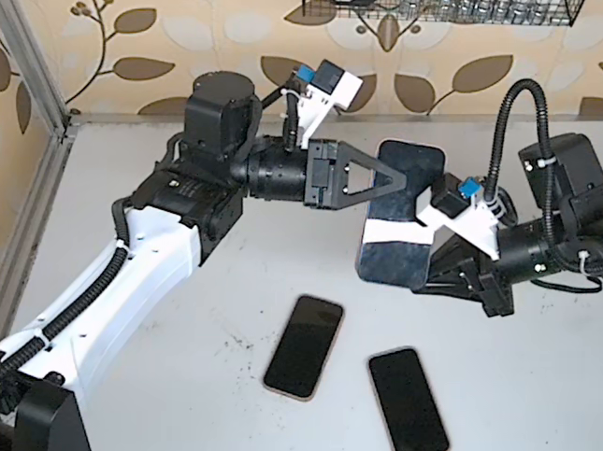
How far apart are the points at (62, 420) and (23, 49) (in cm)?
87.2
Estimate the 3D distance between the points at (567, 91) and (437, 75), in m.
0.24
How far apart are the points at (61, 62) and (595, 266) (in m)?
0.96
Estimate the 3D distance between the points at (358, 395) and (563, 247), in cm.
40.6
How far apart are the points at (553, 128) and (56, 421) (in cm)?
100.1
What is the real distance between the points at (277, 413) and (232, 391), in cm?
6.7
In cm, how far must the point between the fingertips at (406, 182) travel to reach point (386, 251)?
7.2
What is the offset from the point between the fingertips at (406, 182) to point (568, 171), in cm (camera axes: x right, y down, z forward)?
14.0, -0.9, -6.8
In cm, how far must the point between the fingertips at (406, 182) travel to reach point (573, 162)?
16.0
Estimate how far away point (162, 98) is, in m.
1.24
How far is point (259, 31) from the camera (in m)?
1.12
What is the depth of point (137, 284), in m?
0.52
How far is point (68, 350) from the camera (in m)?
0.47
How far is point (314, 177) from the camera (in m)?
0.64
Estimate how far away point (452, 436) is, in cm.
87.1
